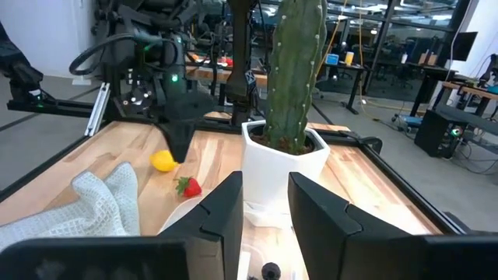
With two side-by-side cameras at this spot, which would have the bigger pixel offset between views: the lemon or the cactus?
the cactus
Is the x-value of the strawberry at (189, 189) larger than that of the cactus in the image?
no
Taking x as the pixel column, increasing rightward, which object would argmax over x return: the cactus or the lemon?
the cactus
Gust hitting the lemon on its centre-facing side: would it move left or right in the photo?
left
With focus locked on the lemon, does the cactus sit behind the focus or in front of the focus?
in front of the focus
